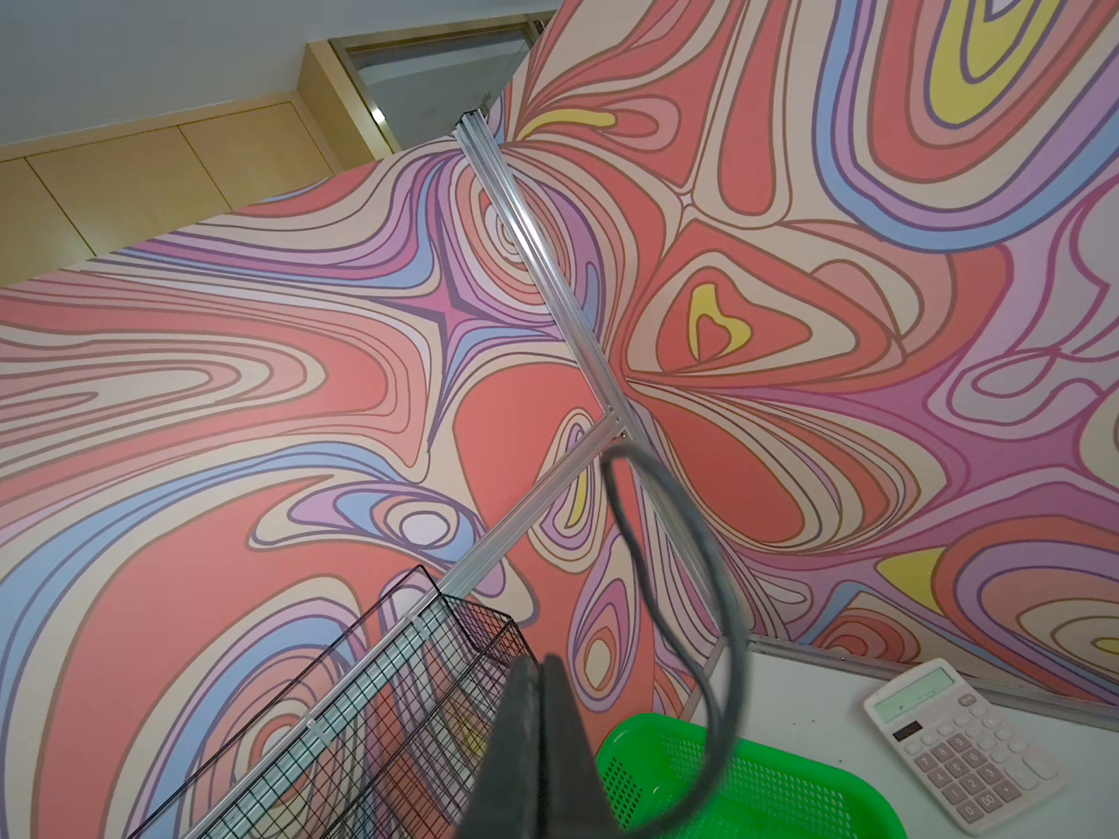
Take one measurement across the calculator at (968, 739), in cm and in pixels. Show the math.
Actual size ≈ 12.2 cm
Edges: (921, 782), (1001, 711)
Apparent size = sqrt((1001 - 921)^2 + (782 - 711)^2) = 107 px
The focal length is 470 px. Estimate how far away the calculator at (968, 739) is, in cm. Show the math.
Depth = focal length * actual size / apparent size = 470 * 12.2 / 107 = 53.6 cm
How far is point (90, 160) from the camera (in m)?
1.732
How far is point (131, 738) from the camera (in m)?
0.438
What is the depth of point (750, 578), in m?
0.838
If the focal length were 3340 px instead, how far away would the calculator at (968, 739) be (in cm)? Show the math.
Depth = focal length * actual size / apparent size = 3340 * 12.2 / 107 = 380.8 cm
